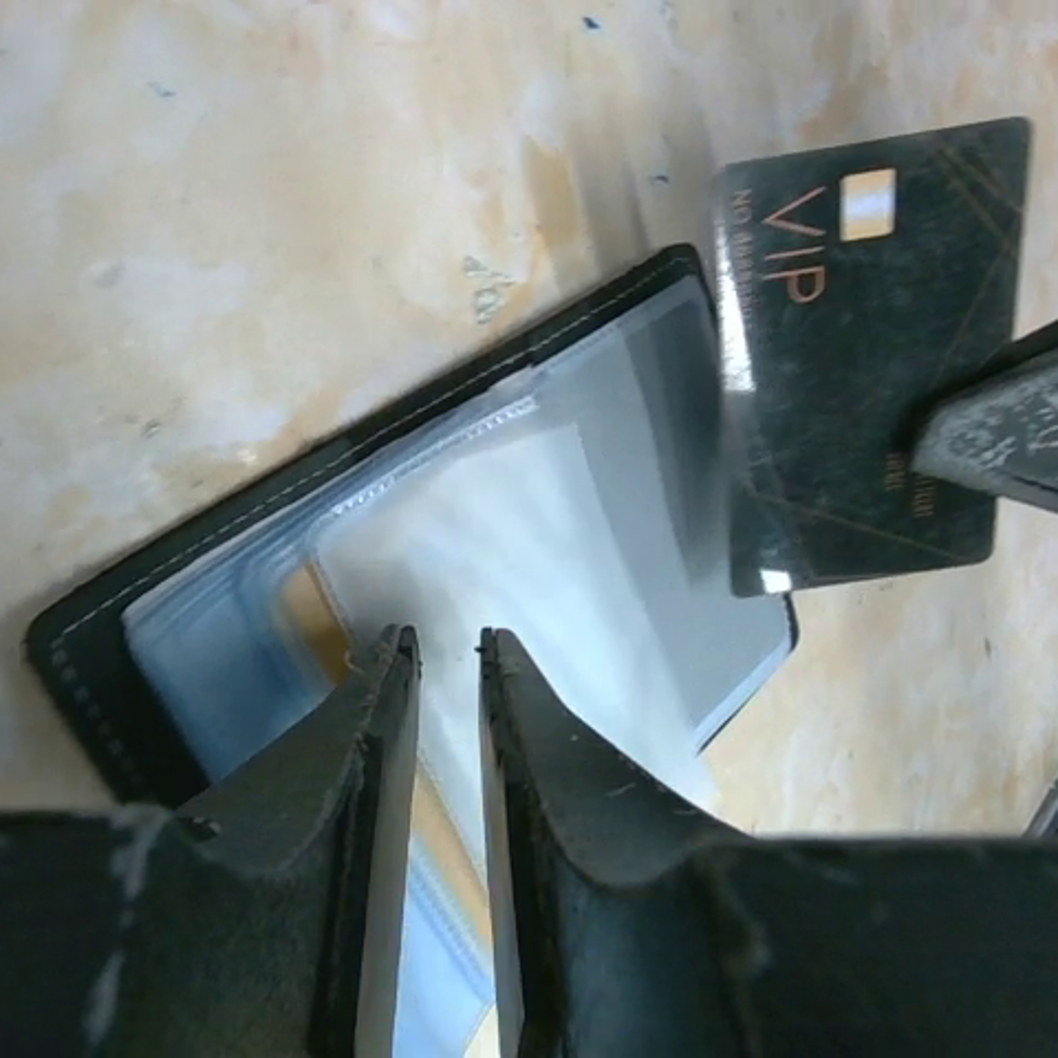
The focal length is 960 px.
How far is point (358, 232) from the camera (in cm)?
15.6
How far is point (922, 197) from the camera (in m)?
0.160
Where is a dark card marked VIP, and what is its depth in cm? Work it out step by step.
Location: (869, 353)
Endpoints: (872, 141), (891, 573)
Span in pixels = √((891 − 872)² + (573 − 141)²) = 432 px
True span ≈ 8.2 cm
Depth = focal length × true span ÷ span in pixels = 960 × 8.2 ÷ 432 = 18.2 cm
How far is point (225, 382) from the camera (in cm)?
14.2
